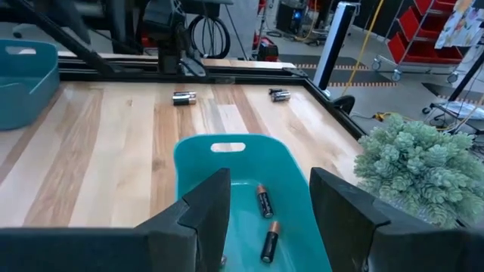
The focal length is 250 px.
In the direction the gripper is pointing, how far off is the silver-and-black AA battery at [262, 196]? 19.0 cm
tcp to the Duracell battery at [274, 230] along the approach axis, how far 14.0 cm
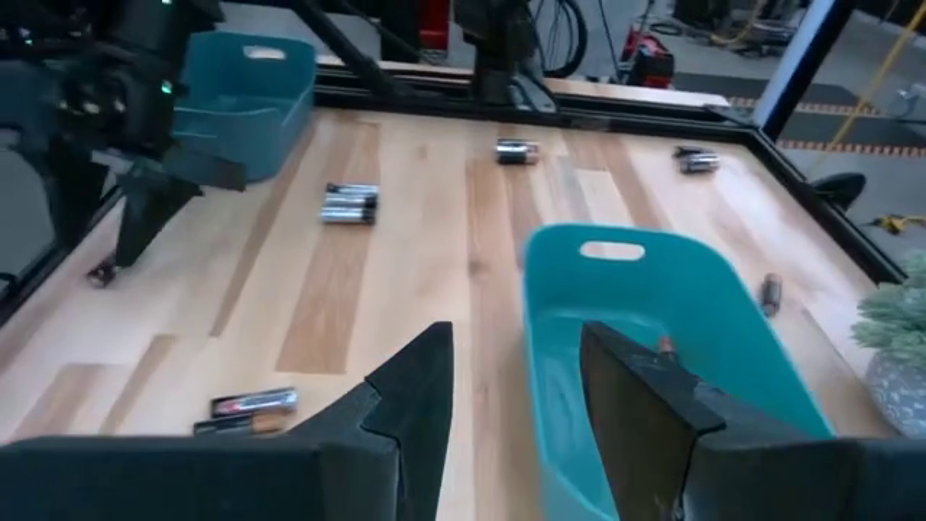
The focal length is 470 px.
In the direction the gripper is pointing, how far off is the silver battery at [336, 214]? 32.4 cm
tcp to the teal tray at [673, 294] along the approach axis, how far 23.4 cm
